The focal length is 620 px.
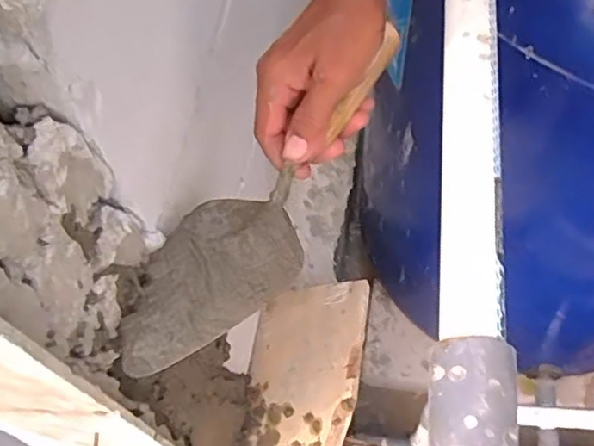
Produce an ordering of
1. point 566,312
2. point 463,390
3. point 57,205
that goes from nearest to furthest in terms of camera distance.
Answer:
1. point 463,390
2. point 57,205
3. point 566,312

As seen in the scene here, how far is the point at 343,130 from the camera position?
46.1 cm

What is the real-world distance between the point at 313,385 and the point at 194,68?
48.3 centimetres

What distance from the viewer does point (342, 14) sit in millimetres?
411

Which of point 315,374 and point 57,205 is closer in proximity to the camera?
point 57,205

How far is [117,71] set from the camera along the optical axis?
1.115 feet

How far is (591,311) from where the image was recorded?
0.92 metres

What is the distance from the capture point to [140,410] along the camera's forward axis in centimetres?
48.4

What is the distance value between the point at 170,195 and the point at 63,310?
0.14 m

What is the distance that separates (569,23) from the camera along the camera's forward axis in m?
0.50

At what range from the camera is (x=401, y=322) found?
3.800ft

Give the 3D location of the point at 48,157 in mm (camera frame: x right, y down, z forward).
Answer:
(-122, -32, 313)

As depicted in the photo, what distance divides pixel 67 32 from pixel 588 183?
1.688 feet

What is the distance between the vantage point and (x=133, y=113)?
0.37 metres

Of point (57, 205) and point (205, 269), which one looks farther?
point (205, 269)

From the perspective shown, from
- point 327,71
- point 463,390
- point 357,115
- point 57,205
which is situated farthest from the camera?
point 357,115

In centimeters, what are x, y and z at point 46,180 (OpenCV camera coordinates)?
(-12.4, -2.1, 31.5)

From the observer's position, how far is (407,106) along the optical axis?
753 millimetres

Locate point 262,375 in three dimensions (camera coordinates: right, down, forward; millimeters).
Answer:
(-48, 211, 847)

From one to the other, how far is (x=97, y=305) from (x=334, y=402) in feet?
1.51

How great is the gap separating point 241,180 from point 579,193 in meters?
0.36

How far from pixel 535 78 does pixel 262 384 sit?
1.716ft

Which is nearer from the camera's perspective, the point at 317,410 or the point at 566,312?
the point at 317,410
